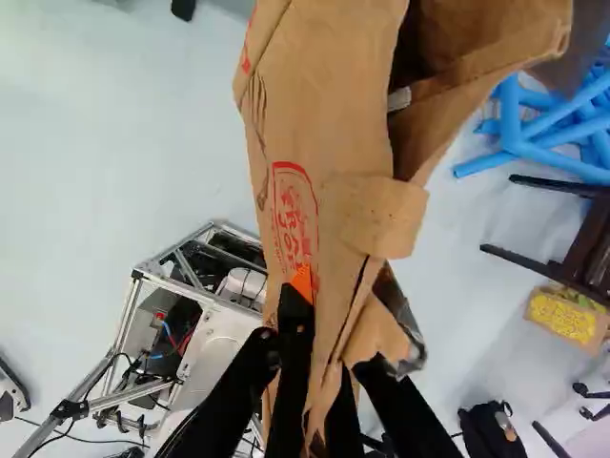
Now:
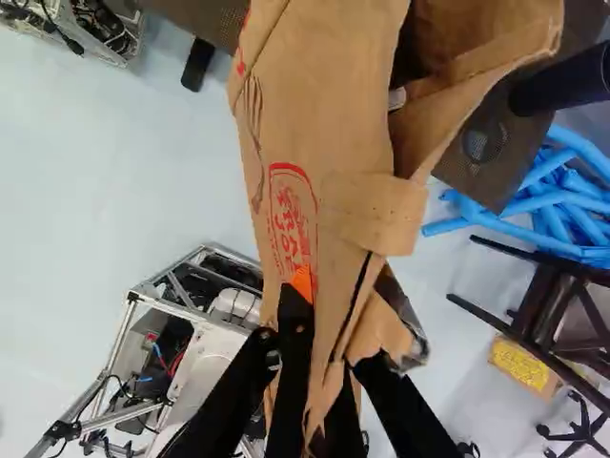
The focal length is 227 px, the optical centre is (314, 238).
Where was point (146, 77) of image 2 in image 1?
[133, 10]
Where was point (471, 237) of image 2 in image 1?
[511, 177]
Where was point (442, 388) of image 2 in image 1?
[474, 346]
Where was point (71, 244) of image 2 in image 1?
[80, 208]
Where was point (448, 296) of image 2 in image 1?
[482, 246]
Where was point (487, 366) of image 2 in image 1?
[524, 322]
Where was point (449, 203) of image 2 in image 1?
[487, 136]
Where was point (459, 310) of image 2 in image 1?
[496, 261]
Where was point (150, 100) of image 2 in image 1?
[140, 38]
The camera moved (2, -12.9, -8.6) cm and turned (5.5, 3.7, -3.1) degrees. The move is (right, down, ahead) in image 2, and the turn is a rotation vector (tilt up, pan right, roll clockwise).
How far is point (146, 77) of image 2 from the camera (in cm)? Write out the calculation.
Same point in image 1: (133, 10)
Lens distortion: too large to triangulate
Depth by eye ≈ 91.5 cm
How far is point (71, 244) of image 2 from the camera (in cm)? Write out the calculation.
Same point in image 1: (80, 208)
Lens distortion: too large to triangulate
Depth by eye ≈ 101.9 cm
